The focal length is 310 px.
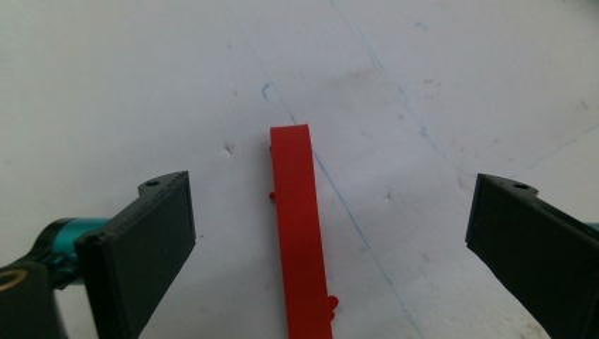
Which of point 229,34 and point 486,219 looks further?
point 229,34

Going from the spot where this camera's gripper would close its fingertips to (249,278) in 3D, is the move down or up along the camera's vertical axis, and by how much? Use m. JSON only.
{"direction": "down", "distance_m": 0.036}

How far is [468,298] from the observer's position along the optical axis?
0.13 m

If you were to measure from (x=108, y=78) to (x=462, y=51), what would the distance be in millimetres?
181

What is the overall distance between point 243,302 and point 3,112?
0.433 ft

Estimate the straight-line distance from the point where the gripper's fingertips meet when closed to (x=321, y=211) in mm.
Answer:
22

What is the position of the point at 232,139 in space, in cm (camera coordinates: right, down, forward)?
(-3.0, -1.4, 13.9)

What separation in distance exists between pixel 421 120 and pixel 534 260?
90 mm

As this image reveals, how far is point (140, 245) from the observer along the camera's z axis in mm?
67

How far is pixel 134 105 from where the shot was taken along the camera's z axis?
139 millimetres

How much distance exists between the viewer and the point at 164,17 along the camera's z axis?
0.15 meters

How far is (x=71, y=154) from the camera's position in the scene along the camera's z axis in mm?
130

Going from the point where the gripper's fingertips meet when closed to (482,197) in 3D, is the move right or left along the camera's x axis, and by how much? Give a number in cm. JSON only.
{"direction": "right", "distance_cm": 4.5}

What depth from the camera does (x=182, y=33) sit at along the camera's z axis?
0.499 ft

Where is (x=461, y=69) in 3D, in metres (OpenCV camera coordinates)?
(0.086, -0.053, 0.162)

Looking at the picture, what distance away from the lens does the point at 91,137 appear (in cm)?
13.3

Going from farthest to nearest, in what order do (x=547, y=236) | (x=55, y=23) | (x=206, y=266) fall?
1. (x=55, y=23)
2. (x=206, y=266)
3. (x=547, y=236)

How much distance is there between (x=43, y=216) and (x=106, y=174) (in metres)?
0.03

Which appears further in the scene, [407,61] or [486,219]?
[407,61]

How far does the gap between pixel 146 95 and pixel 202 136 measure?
3.3 cm

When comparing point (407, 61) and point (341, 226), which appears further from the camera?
point (407, 61)

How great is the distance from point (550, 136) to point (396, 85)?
0.08 metres

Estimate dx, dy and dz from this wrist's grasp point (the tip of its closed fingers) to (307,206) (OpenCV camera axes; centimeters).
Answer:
(-0.7, 0.7, 0.9)

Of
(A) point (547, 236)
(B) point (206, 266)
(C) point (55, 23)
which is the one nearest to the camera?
(A) point (547, 236)

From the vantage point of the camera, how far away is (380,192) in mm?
138

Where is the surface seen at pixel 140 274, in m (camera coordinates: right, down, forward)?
(-0.035, 0.023, 0.066)

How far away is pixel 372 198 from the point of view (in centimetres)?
13.7
